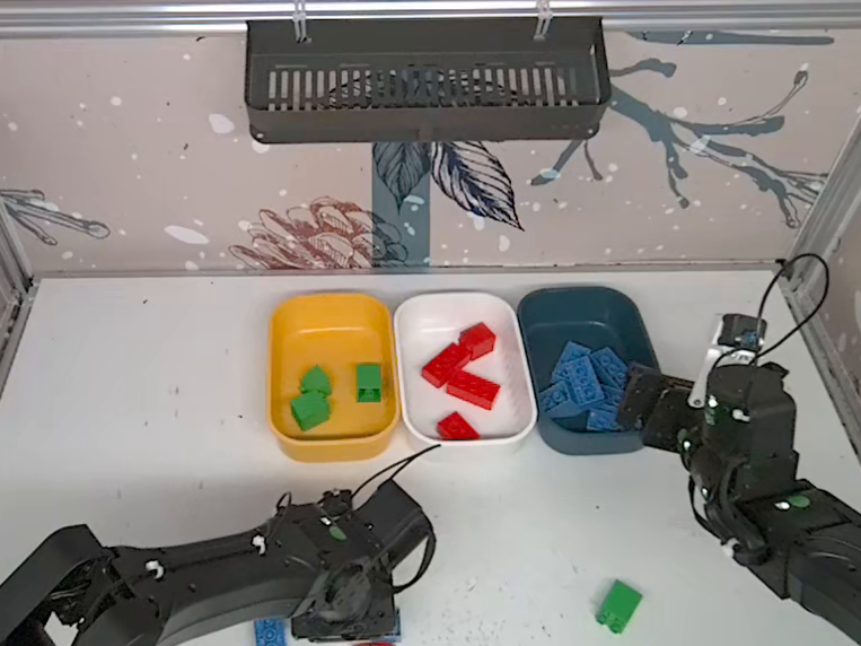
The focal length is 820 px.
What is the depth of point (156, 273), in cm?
127.9
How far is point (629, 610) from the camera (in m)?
0.87
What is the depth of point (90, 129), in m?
1.09
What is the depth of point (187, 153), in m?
1.12
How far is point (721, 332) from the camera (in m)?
0.75
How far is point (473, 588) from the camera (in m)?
0.92
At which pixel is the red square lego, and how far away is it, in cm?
(477, 340), 111.5 cm
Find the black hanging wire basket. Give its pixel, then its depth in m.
(535, 89), 1.078 m
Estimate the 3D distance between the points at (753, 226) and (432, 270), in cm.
48.0
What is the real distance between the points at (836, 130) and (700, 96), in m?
0.20
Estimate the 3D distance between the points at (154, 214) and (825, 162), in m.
0.95
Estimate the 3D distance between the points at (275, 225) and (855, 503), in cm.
84.9
